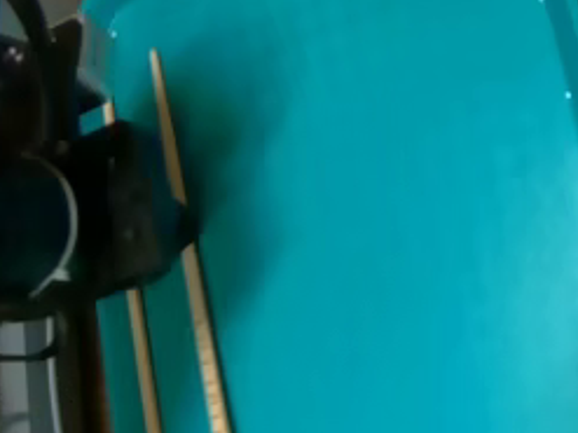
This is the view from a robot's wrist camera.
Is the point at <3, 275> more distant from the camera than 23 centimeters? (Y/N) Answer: Y
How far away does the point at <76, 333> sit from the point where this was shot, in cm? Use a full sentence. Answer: The distance from the camera to the point at <76, 333> is 47.5 centimeters.
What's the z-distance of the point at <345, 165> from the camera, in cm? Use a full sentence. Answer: From where the picture was taken, the point at <345, 165> is about 40.4 centimeters away.
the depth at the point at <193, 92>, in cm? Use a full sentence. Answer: Relative to the camera, the point at <193, 92> sits at a depth of 46.2 centimeters.
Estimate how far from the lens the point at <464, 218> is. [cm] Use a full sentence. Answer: The camera's distance to the point at <464, 218> comes out to 36.7 centimeters.
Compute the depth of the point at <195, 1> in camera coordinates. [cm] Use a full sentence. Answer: The range from the camera to the point at <195, 1> is 46.9 centimeters.
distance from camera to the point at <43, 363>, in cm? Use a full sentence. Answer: The camera's distance to the point at <43, 363> comes out to 44.5 centimeters.
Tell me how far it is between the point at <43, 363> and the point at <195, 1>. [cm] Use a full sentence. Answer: The point at <195, 1> lies at a distance from the point at <43, 363> of about 22.6 centimeters.
